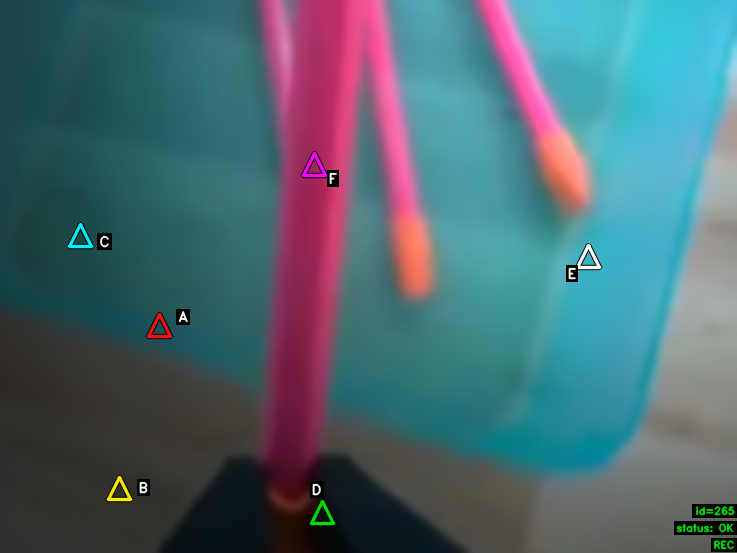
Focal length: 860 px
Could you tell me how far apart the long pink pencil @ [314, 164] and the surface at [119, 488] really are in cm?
18.6 cm

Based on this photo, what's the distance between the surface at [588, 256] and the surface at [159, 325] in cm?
13.5 cm

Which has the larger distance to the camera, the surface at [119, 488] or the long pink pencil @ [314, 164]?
the surface at [119, 488]

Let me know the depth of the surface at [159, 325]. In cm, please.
26.2 cm

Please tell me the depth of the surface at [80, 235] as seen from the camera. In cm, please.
26.4 cm

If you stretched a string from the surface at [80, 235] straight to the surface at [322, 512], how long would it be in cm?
20.0 cm

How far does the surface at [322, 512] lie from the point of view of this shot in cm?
8.8 cm

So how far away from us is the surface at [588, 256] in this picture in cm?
28.2 cm

